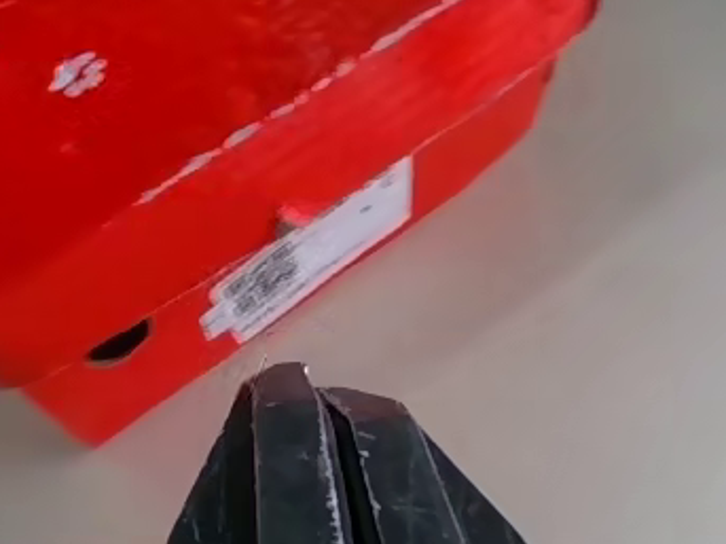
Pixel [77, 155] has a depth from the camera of 14.5 centimetres.
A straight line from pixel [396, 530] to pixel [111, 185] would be 9.6 centimetres long.
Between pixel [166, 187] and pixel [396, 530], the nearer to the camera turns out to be pixel [396, 530].
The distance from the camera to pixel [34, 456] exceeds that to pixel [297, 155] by 3.8 centimetres.
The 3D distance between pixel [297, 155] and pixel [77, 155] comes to 3.9 centimetres.
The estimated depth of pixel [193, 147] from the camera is 14.5 centimetres.
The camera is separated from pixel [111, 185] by 14.2 centimetres.
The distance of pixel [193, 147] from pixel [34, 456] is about 9.5 centimetres.
